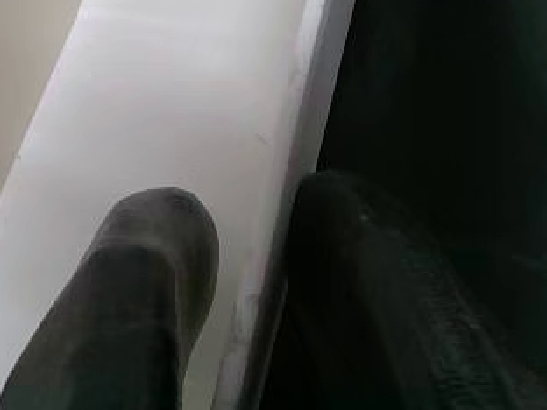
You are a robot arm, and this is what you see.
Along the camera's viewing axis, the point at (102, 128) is 0.148 metres out.
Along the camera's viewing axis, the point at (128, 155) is 0.144 metres out.
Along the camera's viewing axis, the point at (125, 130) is 0.147 metres out.
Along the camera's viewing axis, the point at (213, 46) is 0.151 metres out.
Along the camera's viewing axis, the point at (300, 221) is 0.090 metres out.
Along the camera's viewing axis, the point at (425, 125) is 0.129 metres out.
